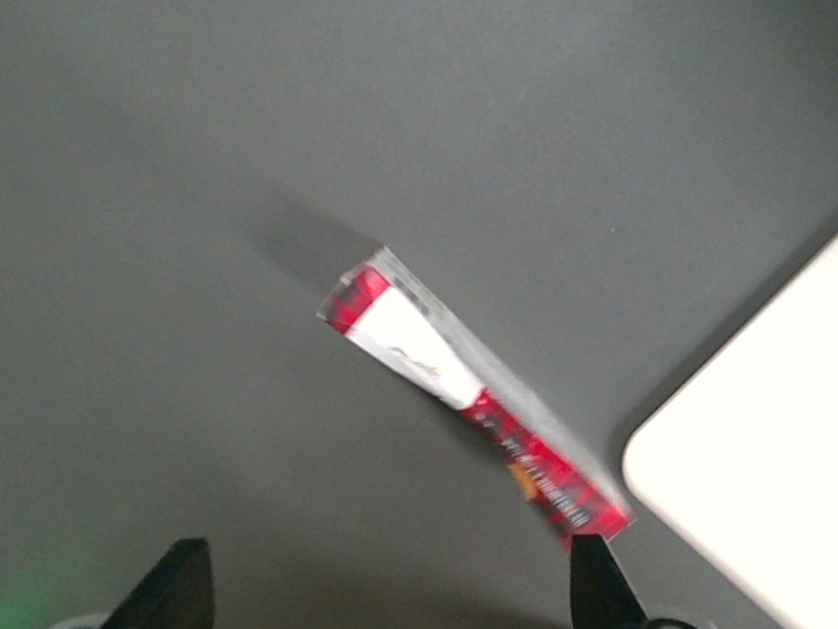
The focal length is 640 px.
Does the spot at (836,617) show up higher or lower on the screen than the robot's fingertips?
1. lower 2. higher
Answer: 1.
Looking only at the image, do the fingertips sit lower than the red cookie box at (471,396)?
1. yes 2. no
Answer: 1.
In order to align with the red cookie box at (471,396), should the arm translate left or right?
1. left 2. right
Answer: 2.
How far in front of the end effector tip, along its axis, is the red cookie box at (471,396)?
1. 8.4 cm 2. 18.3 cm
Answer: 2.
